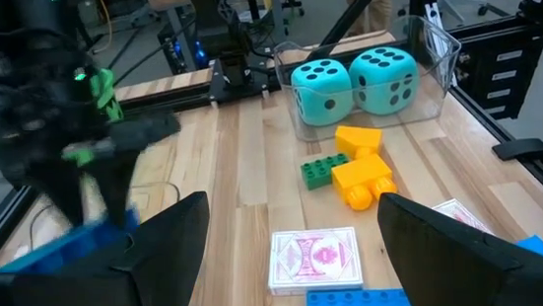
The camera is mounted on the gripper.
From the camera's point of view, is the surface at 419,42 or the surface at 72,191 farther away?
The surface at 419,42

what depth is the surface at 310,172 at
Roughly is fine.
426 mm

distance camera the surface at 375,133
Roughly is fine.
443 mm

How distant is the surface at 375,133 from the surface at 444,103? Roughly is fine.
162 mm

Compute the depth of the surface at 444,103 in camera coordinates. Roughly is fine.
515 mm

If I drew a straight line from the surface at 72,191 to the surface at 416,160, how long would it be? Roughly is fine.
404 mm

